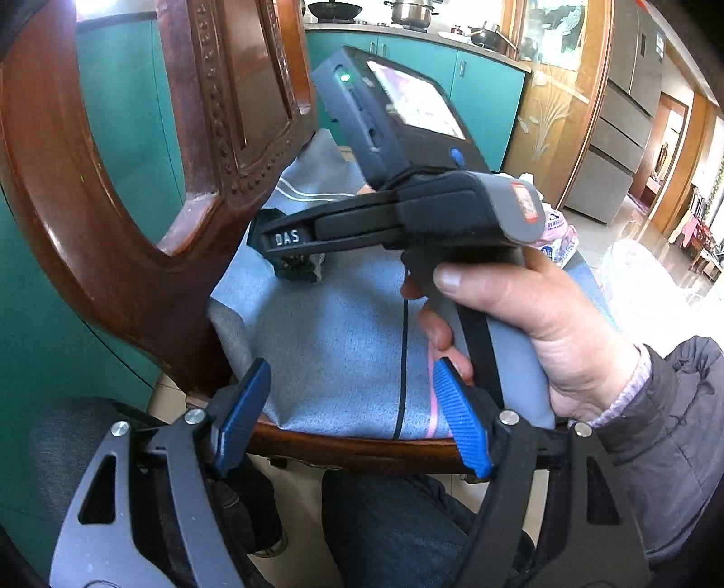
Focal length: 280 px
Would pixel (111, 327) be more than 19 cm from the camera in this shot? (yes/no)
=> No
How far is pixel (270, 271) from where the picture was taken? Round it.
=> Estimated at 25 cm.
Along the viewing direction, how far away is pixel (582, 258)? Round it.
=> Estimated at 28 cm.
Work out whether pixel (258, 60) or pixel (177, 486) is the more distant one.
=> I'd go with pixel (258, 60).
